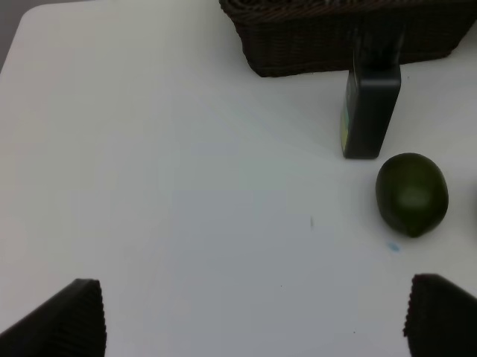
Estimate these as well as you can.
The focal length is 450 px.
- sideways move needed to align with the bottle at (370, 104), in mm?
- I'd say 106 mm to the right.
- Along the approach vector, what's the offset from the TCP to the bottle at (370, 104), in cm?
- That'd be 27.3 cm.
